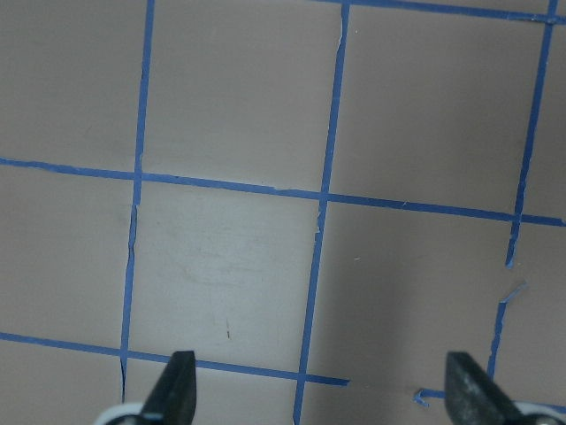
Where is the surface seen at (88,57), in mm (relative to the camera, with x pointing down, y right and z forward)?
(-199, -250, 520)

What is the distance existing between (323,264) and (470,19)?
1.138 ft

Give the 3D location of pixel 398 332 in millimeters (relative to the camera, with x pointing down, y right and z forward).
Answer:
(153, 146, 531)

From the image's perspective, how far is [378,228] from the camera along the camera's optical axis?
1.709 feet

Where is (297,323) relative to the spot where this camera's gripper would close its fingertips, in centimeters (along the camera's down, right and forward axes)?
(8.6, 0.4, 37.7)

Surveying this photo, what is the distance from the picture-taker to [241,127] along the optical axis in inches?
20.42

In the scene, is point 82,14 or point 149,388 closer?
point 82,14

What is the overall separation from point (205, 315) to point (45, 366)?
0.24m

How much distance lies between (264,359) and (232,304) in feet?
0.28

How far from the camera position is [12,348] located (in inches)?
22.05

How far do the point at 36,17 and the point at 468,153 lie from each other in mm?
570

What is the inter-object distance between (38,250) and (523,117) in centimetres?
64.3

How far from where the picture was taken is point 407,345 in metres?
0.53

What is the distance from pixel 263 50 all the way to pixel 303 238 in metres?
0.24

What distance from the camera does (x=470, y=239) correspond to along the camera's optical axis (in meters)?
0.52

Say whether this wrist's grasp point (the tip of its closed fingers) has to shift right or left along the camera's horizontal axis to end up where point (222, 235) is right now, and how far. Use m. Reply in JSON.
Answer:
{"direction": "left", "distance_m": 0.094}

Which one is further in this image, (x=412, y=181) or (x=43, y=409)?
(x=43, y=409)

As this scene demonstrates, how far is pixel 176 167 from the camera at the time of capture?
1.730 ft

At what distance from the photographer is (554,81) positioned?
1.619 ft

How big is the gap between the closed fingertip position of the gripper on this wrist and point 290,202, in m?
0.37

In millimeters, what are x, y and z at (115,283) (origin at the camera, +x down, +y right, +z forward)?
(92, -226, 545)

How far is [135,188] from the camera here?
1.748ft

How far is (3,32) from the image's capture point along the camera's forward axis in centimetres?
52.2

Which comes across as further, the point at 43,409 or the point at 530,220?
the point at 43,409

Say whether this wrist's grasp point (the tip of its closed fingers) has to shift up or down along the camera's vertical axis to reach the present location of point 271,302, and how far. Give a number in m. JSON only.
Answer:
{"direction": "down", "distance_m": 0.058}
